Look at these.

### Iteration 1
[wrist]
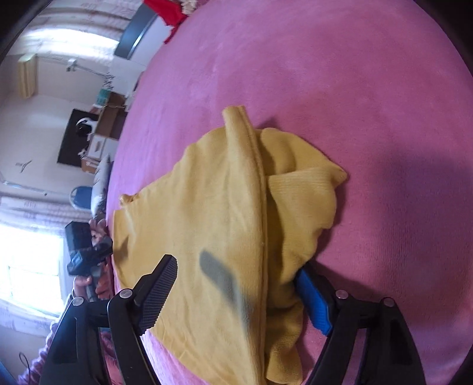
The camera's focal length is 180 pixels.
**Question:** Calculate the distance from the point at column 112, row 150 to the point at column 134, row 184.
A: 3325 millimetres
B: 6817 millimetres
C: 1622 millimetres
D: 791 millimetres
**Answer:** C

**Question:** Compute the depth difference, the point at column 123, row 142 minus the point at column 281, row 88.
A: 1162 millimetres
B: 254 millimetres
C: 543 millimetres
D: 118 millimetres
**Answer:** C


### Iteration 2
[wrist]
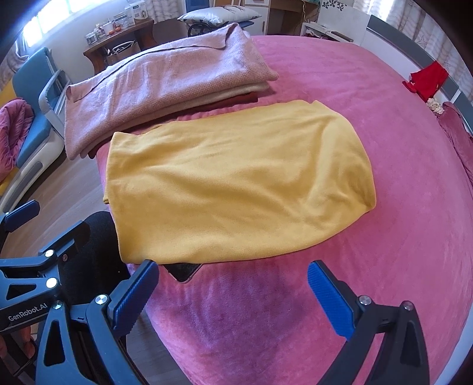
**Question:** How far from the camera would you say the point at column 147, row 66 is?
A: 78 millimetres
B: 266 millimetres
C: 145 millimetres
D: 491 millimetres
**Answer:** B

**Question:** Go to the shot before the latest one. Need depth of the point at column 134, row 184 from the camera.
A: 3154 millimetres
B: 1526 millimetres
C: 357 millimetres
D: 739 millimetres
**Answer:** C

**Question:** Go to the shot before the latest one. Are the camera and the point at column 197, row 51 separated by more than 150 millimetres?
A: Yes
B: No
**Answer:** A

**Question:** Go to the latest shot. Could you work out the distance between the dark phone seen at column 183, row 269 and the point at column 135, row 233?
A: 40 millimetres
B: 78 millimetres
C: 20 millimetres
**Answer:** B

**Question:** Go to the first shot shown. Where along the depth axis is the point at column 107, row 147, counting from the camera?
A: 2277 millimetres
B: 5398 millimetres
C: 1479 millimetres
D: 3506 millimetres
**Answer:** C

